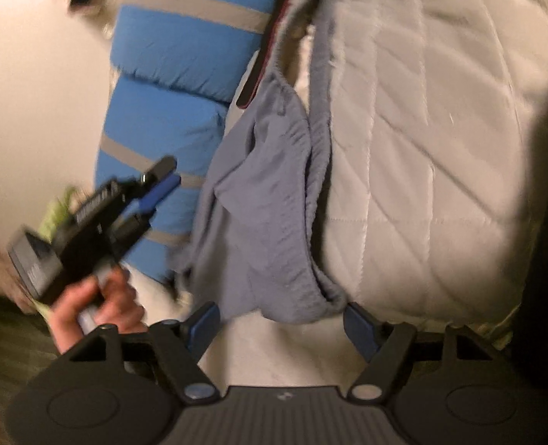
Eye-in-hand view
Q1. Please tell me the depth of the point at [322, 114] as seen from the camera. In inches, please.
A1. 8.1 inches.

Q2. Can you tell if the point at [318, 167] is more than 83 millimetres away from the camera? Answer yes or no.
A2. Yes.

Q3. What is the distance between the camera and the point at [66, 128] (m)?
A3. 0.857 metres.

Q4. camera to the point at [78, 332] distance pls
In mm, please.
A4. 204 millimetres.

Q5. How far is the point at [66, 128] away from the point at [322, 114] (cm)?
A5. 110.9 centimetres.

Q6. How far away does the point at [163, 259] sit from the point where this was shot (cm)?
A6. 81.9 centimetres.

